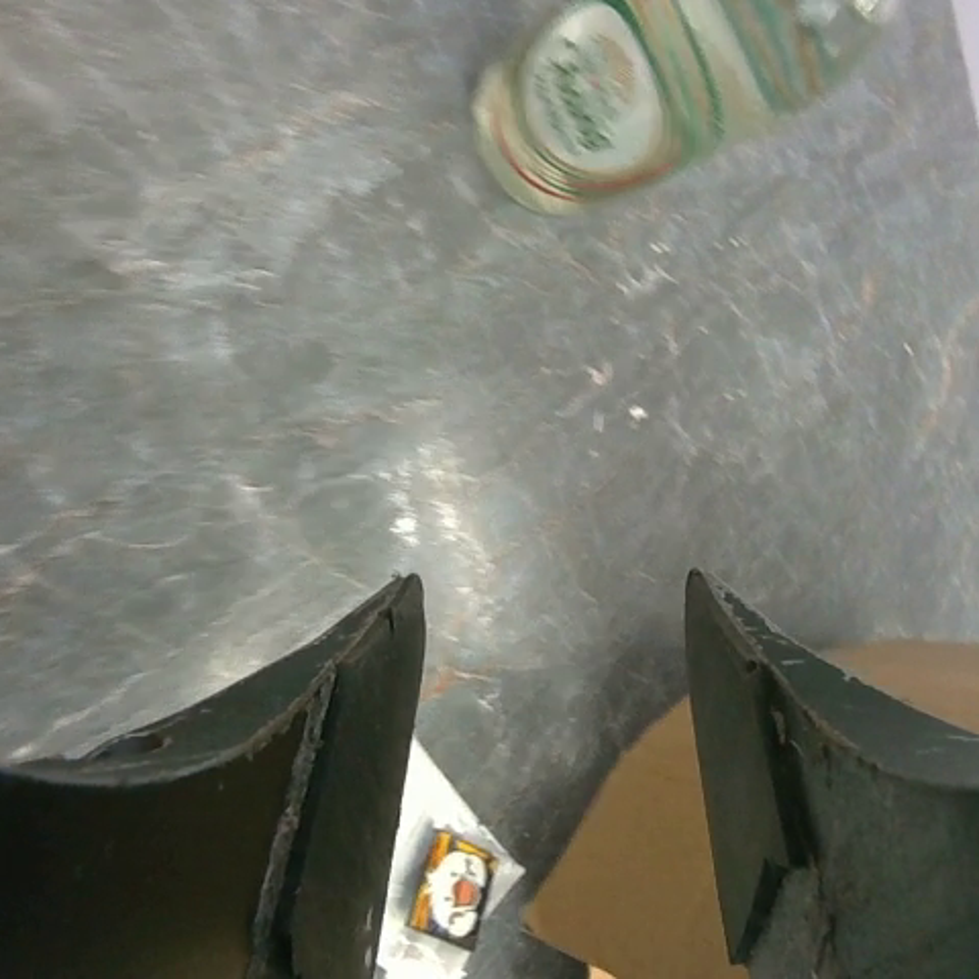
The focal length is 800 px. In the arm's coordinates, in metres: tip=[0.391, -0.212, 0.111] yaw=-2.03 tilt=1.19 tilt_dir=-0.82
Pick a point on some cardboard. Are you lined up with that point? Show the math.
Cardboard: at (625, 902)
Where the gripper would land if lowered vertically: (319, 612)
Gap right in the image ≈ 0.090 m
Gap up in the image ≈ -0.088 m
Image right, in the arm's axes = (cos(yaw), sin(yaw)) = (cos(-2.03), sin(-2.03)) = (-0.443, -0.896)
Image up, in the arm's axes = (-sin(yaw), cos(yaw)) = (0.896, -0.443)
Move = gap right * image right + gap up * image up = 0.090 * (-0.443, -0.896) + (-0.088) * (0.896, -0.443) = (-0.119, -0.042) m
Target = tip + move = (0.391, -0.212) + (-0.119, -0.042) = (0.272, -0.254) m
Length of the move = sqrt((-0.119)^2 + (-0.042)^2) = 0.126 m
Lined up (within 0.02 m)? 0.126 >= 0.02, so no
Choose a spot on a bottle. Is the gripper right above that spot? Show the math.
Bottle: at (625, 90)
Where the gripper would land if lowered vertically: (319, 612)
Gap right in the image ≈ 0.051 m
Gap up in the image ≈ 0.147 m
Image right, in the arm's axes = (cos(yaw), sin(yaw)) = (cos(-2.03), sin(-2.03)) = (-0.443, -0.896)
Image up, in the arm's axes = (-sin(yaw), cos(yaw)) = (0.896, -0.443)
Move = gap right * image right + gap up * image up = 0.051 * (-0.443, -0.896) + 0.147 * (0.896, -0.443) = (0.109, -0.111) m
Target = tip + move = (0.391, -0.212) + (0.109, -0.111) = (0.500, -0.323) m
Length of the move = sqrt(0.109^2 + (-0.111)^2) = 0.156 m
Lined up (within 0.02 m)? 0.156 >= 0.02, so no
